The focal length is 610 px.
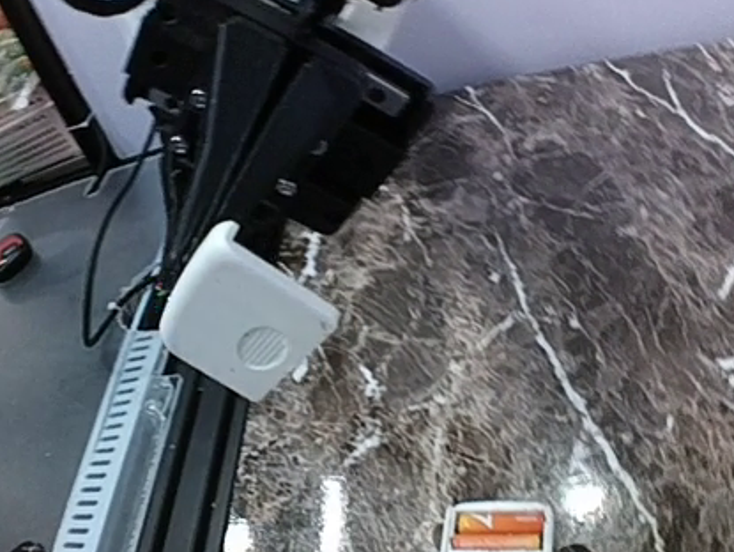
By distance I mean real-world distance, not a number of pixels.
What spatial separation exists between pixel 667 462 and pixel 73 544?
14.21 inches

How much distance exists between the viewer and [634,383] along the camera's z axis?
32.8cm

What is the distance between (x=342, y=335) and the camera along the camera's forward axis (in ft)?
1.388

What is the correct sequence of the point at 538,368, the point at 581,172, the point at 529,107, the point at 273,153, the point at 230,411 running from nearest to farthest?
the point at 273,153 → the point at 538,368 → the point at 230,411 → the point at 581,172 → the point at 529,107

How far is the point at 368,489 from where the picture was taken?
327mm

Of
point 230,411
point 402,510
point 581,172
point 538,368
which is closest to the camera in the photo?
point 402,510

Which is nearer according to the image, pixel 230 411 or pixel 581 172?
pixel 230 411

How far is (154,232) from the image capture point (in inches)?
23.46

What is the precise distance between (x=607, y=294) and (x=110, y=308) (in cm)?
41.0

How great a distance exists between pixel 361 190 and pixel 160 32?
0.296ft

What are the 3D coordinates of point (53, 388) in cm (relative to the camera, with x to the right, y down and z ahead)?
(-26.3, 9.6, 45.9)

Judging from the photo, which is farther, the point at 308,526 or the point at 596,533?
the point at 308,526

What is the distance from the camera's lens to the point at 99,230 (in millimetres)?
629

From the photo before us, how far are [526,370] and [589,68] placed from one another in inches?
16.11

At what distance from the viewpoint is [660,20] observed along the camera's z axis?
0.618 m

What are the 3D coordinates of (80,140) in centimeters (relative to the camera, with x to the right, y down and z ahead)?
(-37.7, -18.2, 72.7)

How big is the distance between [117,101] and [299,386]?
0.508 meters

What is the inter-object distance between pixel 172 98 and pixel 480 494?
9.63 inches

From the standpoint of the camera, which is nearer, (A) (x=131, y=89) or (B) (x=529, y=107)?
(A) (x=131, y=89)

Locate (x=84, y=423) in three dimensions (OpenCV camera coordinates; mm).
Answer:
(-214, 113, 417)

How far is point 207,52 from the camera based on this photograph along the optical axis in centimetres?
18.1

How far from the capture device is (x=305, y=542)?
1.017 feet

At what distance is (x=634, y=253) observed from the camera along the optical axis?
1.317ft
